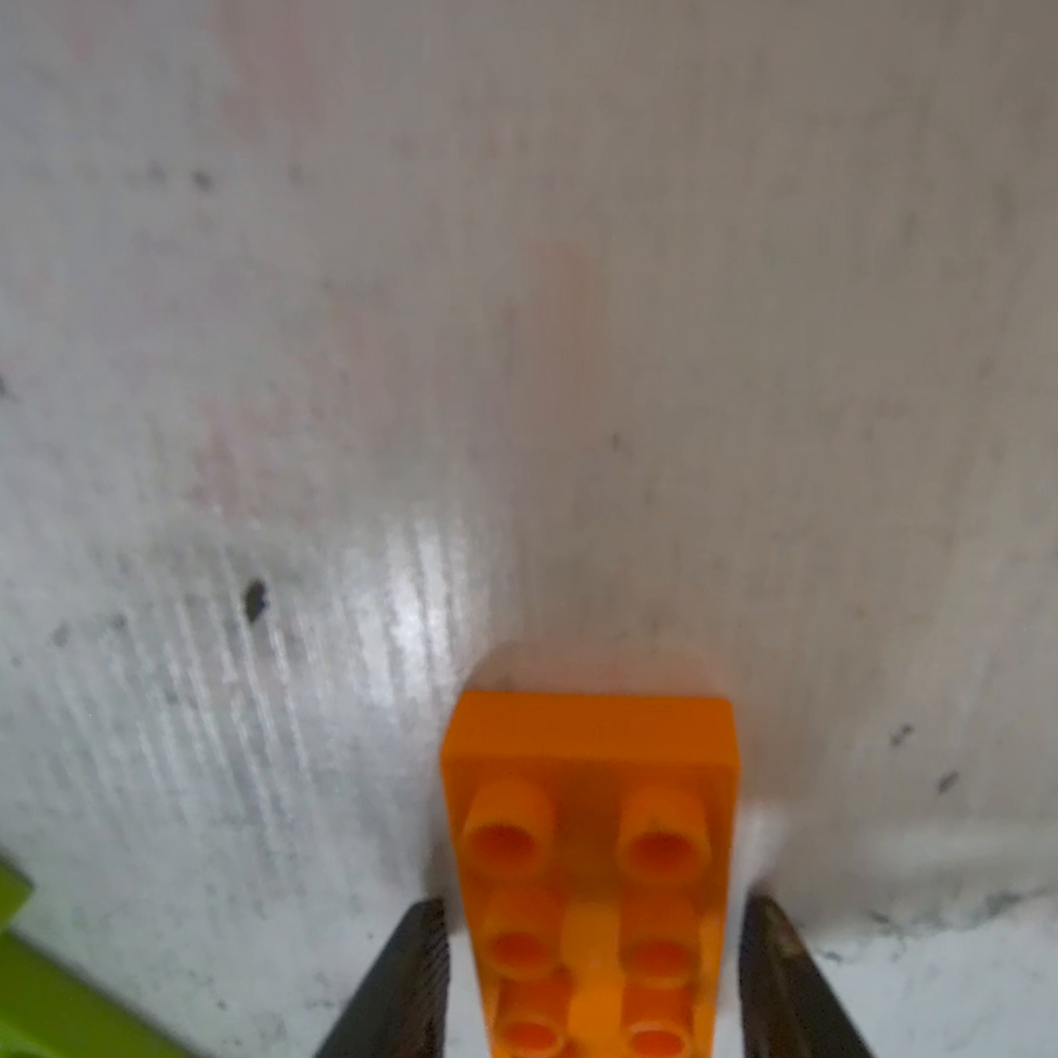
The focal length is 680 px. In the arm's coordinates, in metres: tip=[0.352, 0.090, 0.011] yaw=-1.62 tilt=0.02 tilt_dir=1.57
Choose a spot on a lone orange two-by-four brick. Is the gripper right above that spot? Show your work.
Lone orange two-by-four brick: pixel (591, 740)
Where the gripper would land: (600, 949)
Offset right in the image ≈ -0.001 m
Offset up in the image ≈ 0.039 m
Image right, in the arm's axes = (cos(yaw), sin(yaw)) = (cos(-1.62), sin(-1.62)) = (-0.049, -0.999)
Image up, in the arm's axes = (-sin(yaw), cos(yaw)) = (0.999, -0.049)
Move = offset right × image right + offset up × image up = -0.001 × (-0.049, -0.999) + 0.039 × (0.999, -0.049) = (0.039, -0.001) m
Goal = tip + move = (0.352, 0.090) + (0.039, -0.001) = (0.391, 0.089) m
Distance to move = √(0.039² + (-0.001)²) = 0.039 m
Lined up (within 0.02 m)? 0.039 ≥ 0.02, so no
